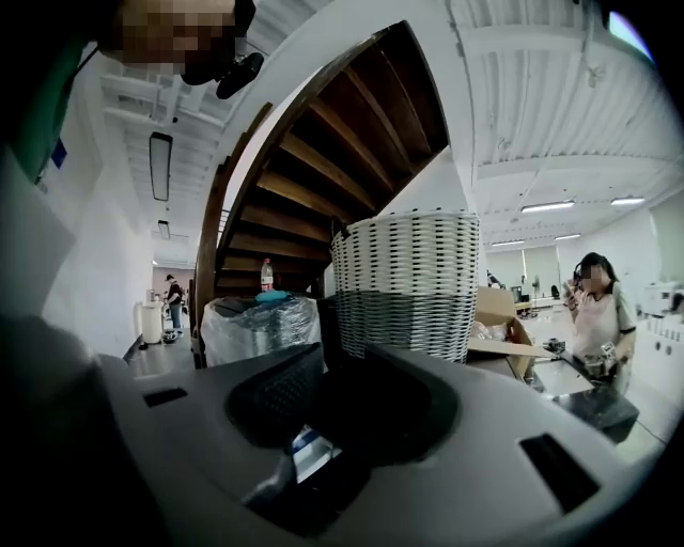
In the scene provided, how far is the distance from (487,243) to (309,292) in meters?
3.866

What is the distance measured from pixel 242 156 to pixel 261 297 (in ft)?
3.799

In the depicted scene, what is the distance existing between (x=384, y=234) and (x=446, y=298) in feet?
0.511

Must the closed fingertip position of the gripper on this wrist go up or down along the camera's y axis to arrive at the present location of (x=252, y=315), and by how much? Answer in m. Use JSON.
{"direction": "down", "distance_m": 0.149}

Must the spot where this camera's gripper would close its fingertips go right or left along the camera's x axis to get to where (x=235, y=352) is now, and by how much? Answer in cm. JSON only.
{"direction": "left", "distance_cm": 47.3}

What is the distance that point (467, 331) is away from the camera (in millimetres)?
262

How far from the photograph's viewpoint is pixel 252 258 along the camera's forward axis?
153.1cm

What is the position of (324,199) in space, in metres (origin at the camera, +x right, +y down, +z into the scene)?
(-0.170, -0.643, 1.412)

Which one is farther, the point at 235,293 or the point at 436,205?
the point at 235,293

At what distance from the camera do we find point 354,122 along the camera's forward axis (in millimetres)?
913

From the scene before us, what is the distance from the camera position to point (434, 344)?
25.9cm

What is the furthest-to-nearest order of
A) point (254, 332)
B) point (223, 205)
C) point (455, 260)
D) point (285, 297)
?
point (223, 205)
point (285, 297)
point (254, 332)
point (455, 260)

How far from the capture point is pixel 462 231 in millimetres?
225

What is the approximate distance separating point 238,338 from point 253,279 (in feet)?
4.227

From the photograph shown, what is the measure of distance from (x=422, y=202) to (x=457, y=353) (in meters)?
1.635

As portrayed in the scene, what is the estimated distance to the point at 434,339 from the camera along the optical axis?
0.259m

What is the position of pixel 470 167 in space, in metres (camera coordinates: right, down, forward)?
(1.483, -1.180, 1.388)

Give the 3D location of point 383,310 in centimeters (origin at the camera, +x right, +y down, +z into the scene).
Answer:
(7.6, 7.8, 29.3)

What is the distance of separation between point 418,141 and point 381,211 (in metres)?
0.817

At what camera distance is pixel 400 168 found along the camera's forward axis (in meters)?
1.445

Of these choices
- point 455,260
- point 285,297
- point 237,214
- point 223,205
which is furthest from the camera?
point 223,205

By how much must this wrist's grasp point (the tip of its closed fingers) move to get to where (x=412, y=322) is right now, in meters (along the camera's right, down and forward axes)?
(0.131, 0.043, 0.162)

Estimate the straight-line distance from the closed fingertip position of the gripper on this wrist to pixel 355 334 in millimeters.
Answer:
259

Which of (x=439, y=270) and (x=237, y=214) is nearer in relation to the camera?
(x=439, y=270)

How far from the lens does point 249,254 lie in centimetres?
148.6

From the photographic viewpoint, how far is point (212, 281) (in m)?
1.201

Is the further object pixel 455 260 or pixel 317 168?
pixel 317 168
